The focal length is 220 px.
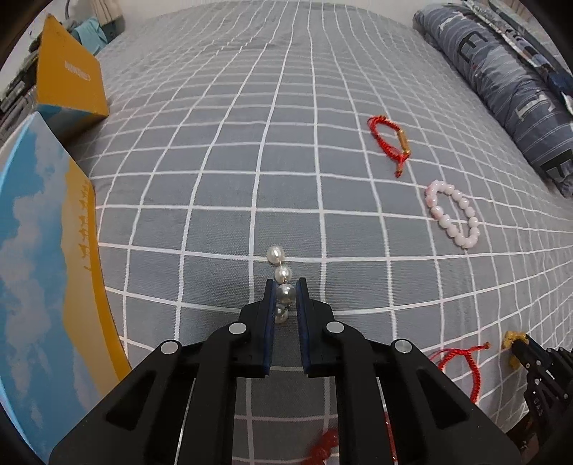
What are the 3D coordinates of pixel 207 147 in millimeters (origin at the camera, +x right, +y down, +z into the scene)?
(-74, -83, 189)

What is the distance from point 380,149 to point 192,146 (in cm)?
19.0

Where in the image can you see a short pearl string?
[283,274]

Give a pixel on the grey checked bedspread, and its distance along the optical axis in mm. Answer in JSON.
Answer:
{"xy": [215, 161], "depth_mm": 181}

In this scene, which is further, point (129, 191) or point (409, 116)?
point (409, 116)

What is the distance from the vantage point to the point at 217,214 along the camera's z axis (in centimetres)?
15.8

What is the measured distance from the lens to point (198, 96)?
237 mm

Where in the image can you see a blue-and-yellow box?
[43,268]

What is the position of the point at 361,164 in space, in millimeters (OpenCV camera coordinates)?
(71, -65, 188)

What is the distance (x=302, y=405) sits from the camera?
108 millimetres

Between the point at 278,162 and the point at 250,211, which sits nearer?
the point at 250,211

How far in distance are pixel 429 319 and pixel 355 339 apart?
0.111 m

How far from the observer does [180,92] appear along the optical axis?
0.245 m

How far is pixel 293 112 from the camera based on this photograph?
0.221m

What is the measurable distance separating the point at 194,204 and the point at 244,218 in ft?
0.139

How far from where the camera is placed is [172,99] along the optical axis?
0.235 meters

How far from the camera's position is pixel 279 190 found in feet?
0.554

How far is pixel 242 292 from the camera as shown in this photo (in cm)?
13.7

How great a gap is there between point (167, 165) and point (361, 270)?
0.189 metres

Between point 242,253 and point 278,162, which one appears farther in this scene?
point 278,162
